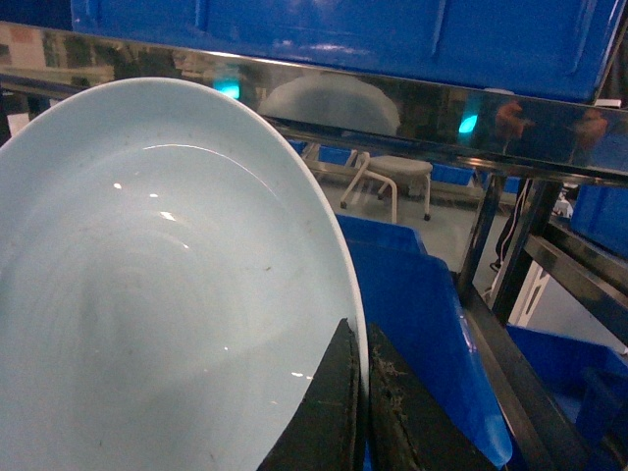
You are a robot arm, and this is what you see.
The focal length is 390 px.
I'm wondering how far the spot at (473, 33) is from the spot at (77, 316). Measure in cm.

29.3 cm.

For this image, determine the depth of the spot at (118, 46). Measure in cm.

29.6 cm.

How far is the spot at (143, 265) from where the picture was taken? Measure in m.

0.135 m.

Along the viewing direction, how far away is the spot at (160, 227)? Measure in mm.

137 mm.

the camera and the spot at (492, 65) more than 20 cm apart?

Yes.

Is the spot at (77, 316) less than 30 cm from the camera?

Yes.

